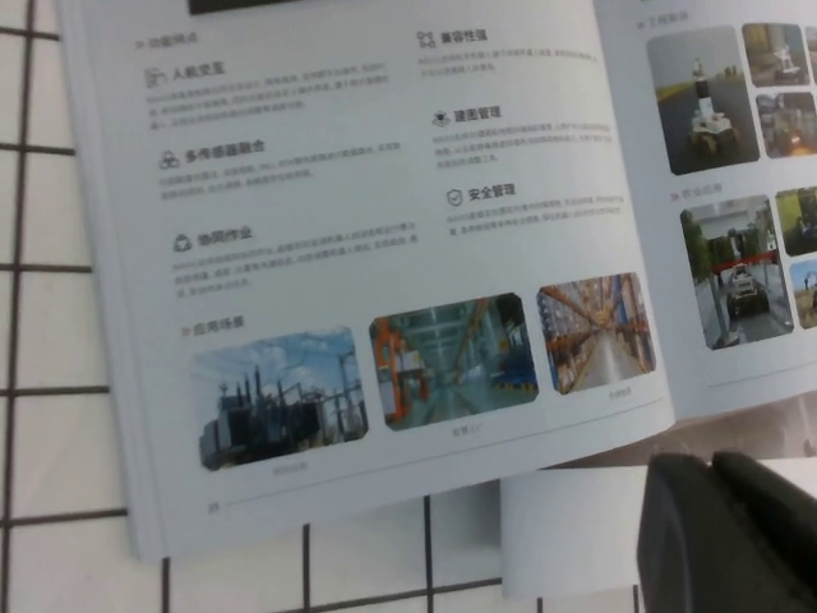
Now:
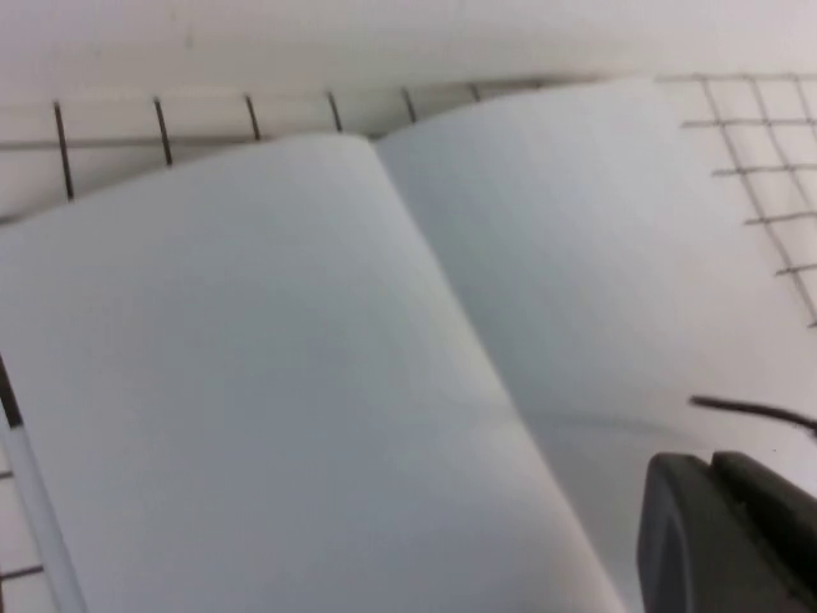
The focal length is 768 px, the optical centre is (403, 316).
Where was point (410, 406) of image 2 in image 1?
[516, 125]
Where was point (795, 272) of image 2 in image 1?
out of view
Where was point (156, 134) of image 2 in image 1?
out of view
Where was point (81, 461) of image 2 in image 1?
[137, 78]
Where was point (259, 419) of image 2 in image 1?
[346, 91]
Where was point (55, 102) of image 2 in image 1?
out of view
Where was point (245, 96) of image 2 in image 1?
out of view
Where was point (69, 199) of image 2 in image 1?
out of view
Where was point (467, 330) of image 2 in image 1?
[599, 61]
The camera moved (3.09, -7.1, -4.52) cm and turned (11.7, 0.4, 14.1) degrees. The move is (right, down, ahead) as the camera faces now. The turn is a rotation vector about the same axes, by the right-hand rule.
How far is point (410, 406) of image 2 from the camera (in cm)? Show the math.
Same point in image 1: (516, 125)
Lens distortion: small
With the camera's turn undone = (516, 125) rotated by (-11.7, -0.4, -14.1) degrees = (478, 264)
Disparity in y = 264 - 406 = -142 px
Pixels from centre = 264 - 316 = -52 px
Depth = (focal length * move down - pixels from centre * move ahead) / disparity = (768 * (-7.1) - (-52) * (-4.52)) / (-142) = (-5452.8 - 235.04) / (-142) = -5687.84 / (-142) = 40.1 cm
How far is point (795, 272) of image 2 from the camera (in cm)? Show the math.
Same point in image 1: out of view, so can't triangulate
Depth by eye ≈ 57.4 cm
